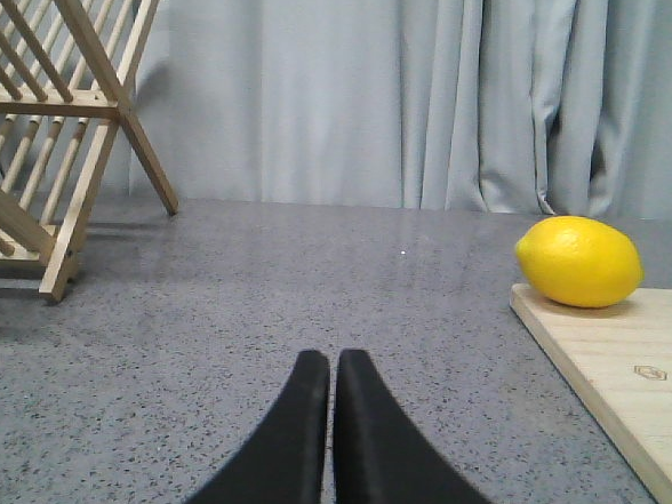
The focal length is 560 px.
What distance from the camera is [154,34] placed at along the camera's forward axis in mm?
677

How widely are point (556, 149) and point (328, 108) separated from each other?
0.984 ft

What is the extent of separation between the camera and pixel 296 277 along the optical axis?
1.602 feet

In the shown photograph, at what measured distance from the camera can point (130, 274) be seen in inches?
18.71

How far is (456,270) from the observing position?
1.720 ft

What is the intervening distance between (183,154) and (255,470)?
2.303 feet

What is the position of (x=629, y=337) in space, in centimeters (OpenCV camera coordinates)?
(18.6, 5.4, 36.5)

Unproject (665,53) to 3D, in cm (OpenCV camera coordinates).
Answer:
(42.3, -25.6, 72.2)

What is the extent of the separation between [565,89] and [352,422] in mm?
714

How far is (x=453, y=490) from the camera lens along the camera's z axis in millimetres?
69

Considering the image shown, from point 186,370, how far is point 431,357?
14.9cm

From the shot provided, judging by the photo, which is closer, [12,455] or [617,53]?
[12,455]

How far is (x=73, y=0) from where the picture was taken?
37.0 centimetres

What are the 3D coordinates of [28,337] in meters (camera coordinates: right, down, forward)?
(-0.193, 0.054, 0.359)

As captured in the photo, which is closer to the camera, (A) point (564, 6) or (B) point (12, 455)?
(B) point (12, 455)

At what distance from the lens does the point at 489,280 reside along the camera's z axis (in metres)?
0.50

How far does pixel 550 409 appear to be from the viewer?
0.31m

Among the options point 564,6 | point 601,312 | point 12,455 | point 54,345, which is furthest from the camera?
point 564,6

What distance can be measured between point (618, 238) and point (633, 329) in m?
0.06

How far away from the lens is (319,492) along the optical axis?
0.243 feet

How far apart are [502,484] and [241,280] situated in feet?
0.92

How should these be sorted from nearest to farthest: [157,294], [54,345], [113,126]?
[54,345] → [157,294] → [113,126]
